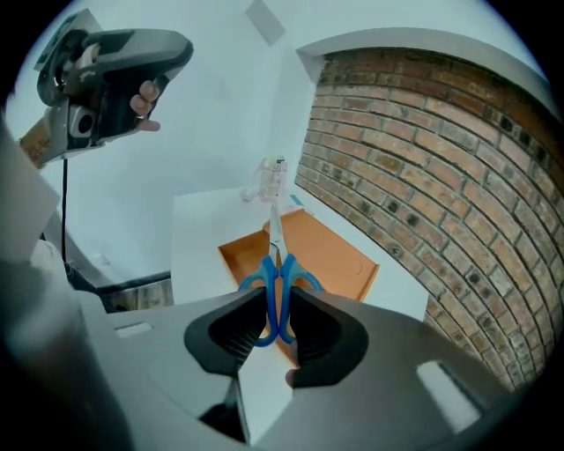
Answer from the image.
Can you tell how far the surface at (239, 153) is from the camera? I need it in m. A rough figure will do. 0.53
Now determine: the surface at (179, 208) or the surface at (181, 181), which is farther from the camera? surface at (181, 181)
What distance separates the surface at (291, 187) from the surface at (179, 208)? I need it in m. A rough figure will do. 0.53
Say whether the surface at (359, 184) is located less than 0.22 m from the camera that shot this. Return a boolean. False
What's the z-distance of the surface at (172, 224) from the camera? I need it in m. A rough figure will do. 0.33
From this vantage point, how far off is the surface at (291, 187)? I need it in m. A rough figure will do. 0.70
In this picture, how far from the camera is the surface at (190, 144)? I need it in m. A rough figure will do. 0.41
